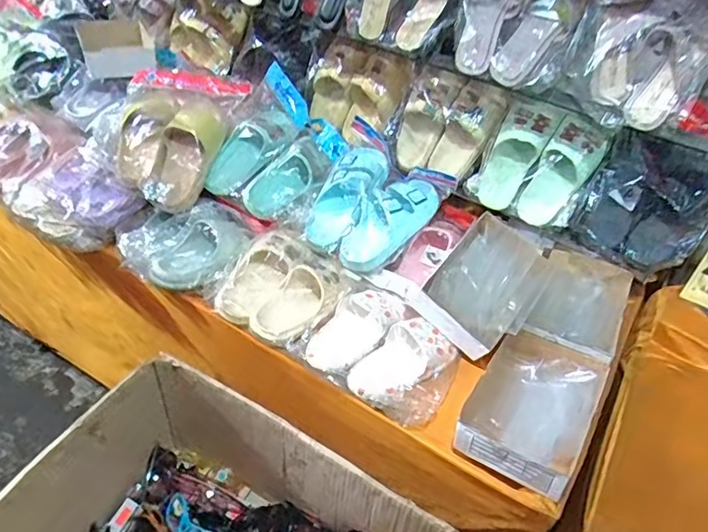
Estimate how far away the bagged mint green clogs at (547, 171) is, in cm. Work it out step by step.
Endpoints: (570, 110), (507, 213)
Actual size ≈ 22.5 cm
Apparent size = √((570 - 507)² + (213 - 110)²) = 121 px
Focal length ≈ 530 px
Distance from the camera = focal length × actual size / apparent size = 530 × 22.5 / 121 = 98.6 cm
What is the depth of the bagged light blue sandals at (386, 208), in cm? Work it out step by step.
Endpoints: (419, 168), (349, 270)
Actual size ≈ 24.7 cm
Apparent size = √((419 - 349)² + (270 - 168)²) = 124 px
Distance from the camera = focal length × actual size / apparent size = 530 × 24.7 / 124 = 105.6 cm
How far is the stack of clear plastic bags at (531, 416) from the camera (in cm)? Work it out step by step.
Endpoints: (556, 343), (503, 475)
Actual size ≈ 21.8 cm
Apparent size = √((556 - 503)² + (475 - 343)²) = 142 px
Distance from the camera = focal length × actual size / apparent size = 530 × 21.8 / 142 = 81.4 cm
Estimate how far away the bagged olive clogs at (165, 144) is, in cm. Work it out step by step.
Endpoints: (203, 96), (153, 204)
Actual size ≈ 23.7 cm
Apparent size = √((203 - 153)² + (204 - 96)²) = 119 px
Distance from the camera = focal length × actual size / apparent size = 530 × 23.7 / 119 = 105.6 cm
